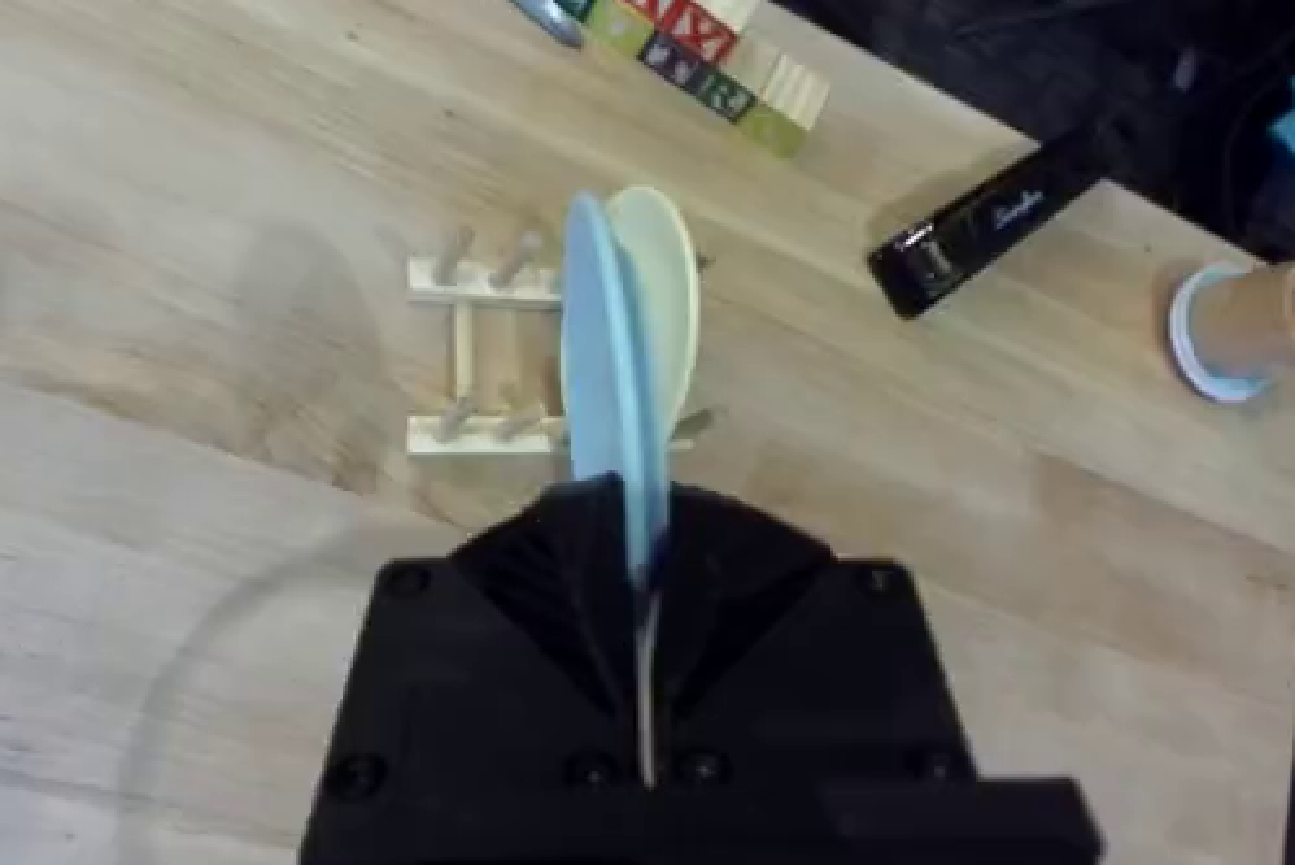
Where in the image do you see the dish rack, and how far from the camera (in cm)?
(463, 351), 40.9cm
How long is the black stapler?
About 14.0cm.
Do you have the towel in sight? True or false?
False.
